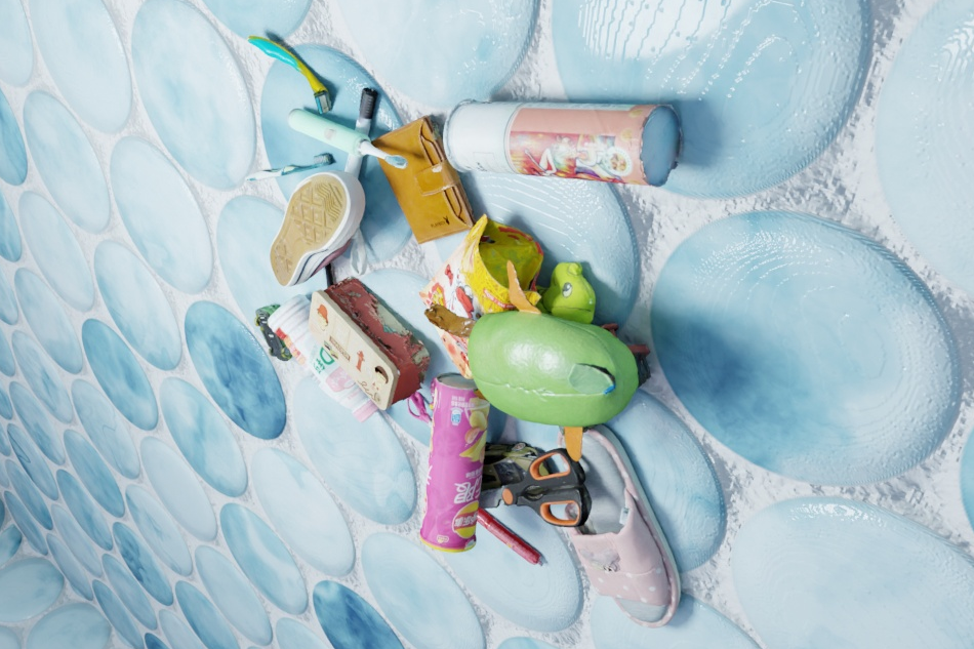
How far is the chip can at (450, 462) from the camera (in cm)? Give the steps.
Opposite edges: (461, 375), (446, 552)
Actual span across the view ≈ 21.7 cm
Span in the image = sqrt((461 - 446)^2 + (552 - 375)^2) = 178 px
Focal length ≈ 940 px
Depth = focal length * actual span / span in the image = 940 * 21.7 / 178 = 114.6 cm
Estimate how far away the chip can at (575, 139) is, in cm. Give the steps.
Opposite edges: (444, 131), (679, 146)
Actual span across the view ≈ 21.4 cm
Span in the image = sqrt((679 - 444)^2 + (146 - 131)^2) = 235 px
Depth = focal length * actual span / span in the image = 940 * 21.4 / 235 = 85.6 cm
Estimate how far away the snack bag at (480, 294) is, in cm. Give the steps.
Opposite edges: (539, 244), (444, 346)
Actual span across the view ≈ 15.5 cm
Span in the image = sqrt((539 - 444)^2 + (346 - 244)^2) = 139 px
Depth = focal length * actual span / span in the image = 940 * 15.5 / 139 = 104.8 cm
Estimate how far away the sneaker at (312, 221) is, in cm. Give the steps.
Opposite edges: (337, 171), (292, 286)
Actual span across the view ≈ 15.1 cm
Span in the image = sqrt((337 - 292)^2 + (286 - 171)^2) = 123 px
Depth = focal length * actual span / span in the image = 940 * 15.1 / 123 = 115.4 cm
